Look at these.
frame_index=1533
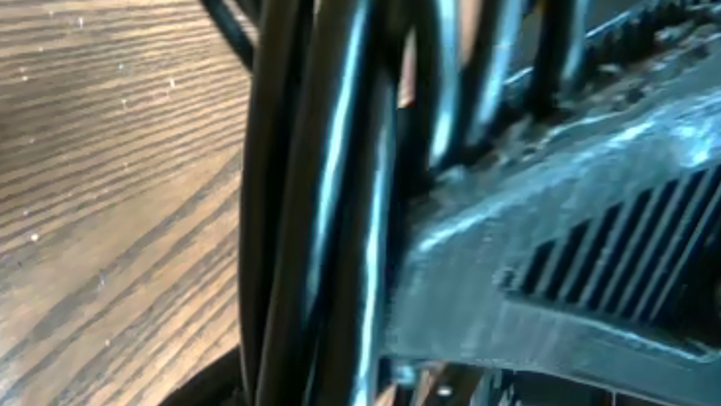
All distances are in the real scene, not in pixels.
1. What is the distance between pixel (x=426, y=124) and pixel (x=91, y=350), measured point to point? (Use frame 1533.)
15.0 centimeters
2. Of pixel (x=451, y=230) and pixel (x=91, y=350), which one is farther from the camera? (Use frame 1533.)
Pixel (x=91, y=350)
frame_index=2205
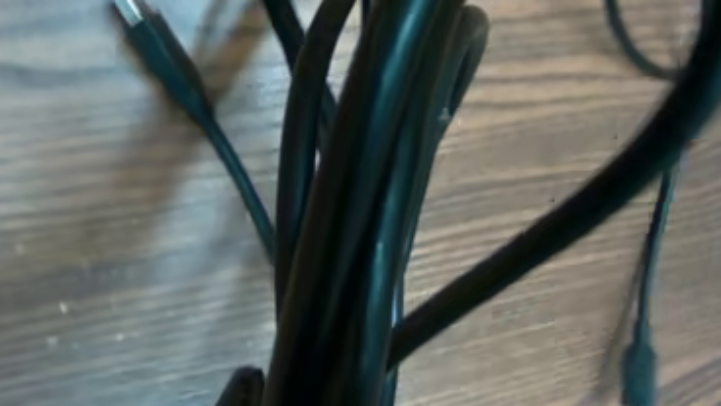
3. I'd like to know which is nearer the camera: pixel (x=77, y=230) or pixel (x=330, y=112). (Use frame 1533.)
Pixel (x=330, y=112)
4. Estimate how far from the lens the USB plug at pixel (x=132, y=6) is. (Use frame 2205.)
19.4 centimeters
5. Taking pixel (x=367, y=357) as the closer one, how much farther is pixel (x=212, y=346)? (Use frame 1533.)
16.4 centimeters
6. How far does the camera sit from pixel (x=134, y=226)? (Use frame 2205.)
19.9 centimeters
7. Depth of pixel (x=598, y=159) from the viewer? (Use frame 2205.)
26.2 centimeters
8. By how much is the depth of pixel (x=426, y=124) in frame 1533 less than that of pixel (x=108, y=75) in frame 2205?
12.9 centimeters
